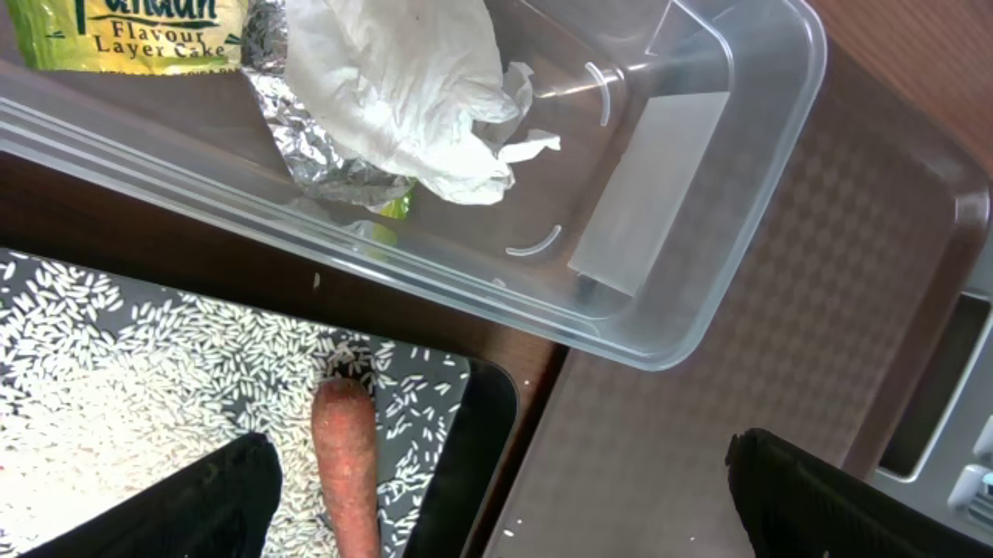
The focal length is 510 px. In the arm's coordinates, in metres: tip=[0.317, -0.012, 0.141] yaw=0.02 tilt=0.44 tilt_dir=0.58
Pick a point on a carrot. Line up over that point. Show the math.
Carrot: at (343, 413)
Going straight down, the gripper lands at: (377, 282)
Offset right in the picture ~ -0.019 m
Offset up in the picture ~ -0.049 m
Picture right, in the arm's axes = (cos(yaw), sin(yaw)) = (cos(0.02), sin(0.02)) = (1.000, 0.020)
Picture up, in the arm's axes = (-sin(yaw), cos(yaw)) = (-0.020, 1.000)
Move = offset right * picture right + offset up * picture up = -0.019 * (1.000, 0.020) + (-0.049) * (-0.020, 1.000) = (-0.018, -0.049) m
Target = tip + move = (0.317, -0.012) + (-0.018, -0.049) = (0.299, -0.061) m
Distance to move = sqrt((-0.018)**2 + (-0.049)**2) = 0.052 m
Lined up already (within 0.02 m)? 0.052 >= 0.02, so no
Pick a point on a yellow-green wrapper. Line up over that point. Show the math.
Yellow-green wrapper: at (149, 37)
Going straight down, the gripper lands at: (377, 282)
Offset right in the picture ~ -0.075 m
Offset up in the picture ~ 0.095 m
Picture right, in the arm's axes = (cos(yaw), sin(yaw)) = (cos(0.02), sin(0.02)) = (1.000, 0.020)
Picture up, in the arm's axes = (-sin(yaw), cos(yaw)) = (-0.020, 1.000)
Move = offset right * picture right + offset up * picture up = -0.075 * (1.000, 0.020) + 0.095 * (-0.020, 1.000) = (-0.077, 0.093) m
Target = tip + move = (0.317, -0.012) + (-0.077, 0.093) = (0.240, 0.081) m
Distance to move = sqrt((-0.077)**2 + 0.093**2) = 0.121 m
Lined up already (within 0.02 m)? 0.121 >= 0.02, so no
